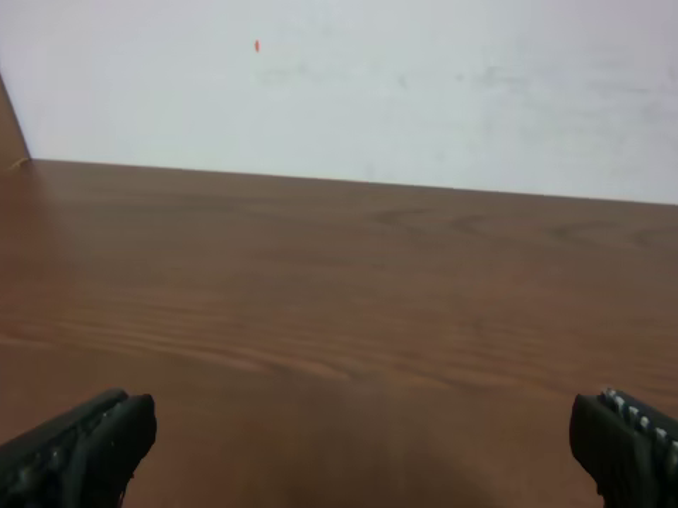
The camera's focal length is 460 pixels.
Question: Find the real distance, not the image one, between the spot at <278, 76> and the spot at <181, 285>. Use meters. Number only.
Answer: 0.298

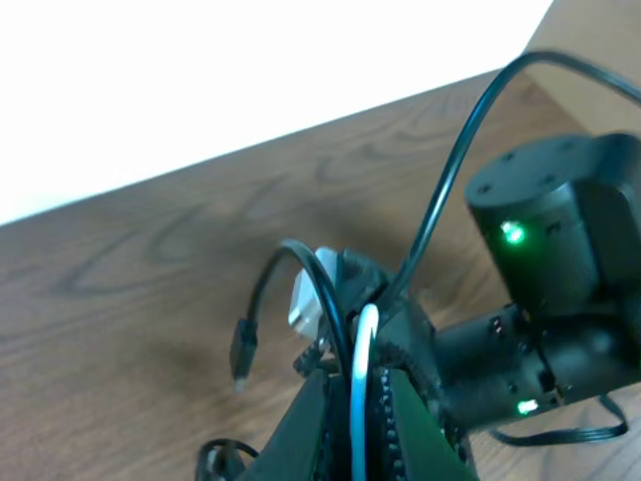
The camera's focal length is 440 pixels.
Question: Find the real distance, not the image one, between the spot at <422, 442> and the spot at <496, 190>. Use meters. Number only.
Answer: 0.137

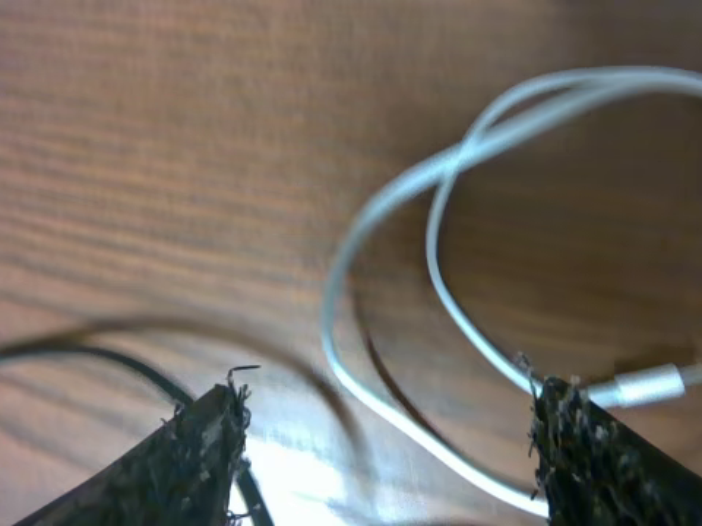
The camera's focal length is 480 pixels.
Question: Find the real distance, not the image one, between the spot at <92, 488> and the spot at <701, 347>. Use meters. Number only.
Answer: 0.158

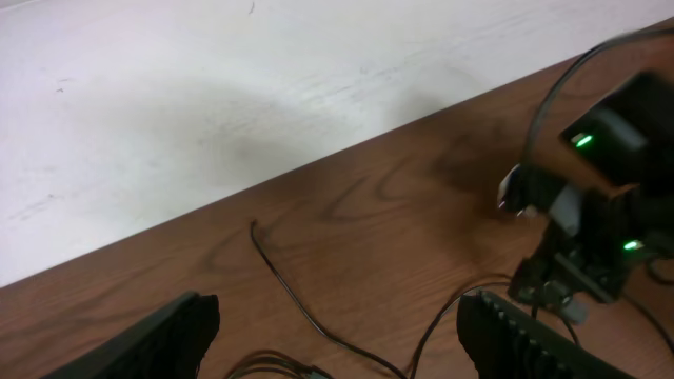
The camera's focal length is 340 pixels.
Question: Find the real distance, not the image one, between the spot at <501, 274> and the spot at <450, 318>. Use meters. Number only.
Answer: 0.101

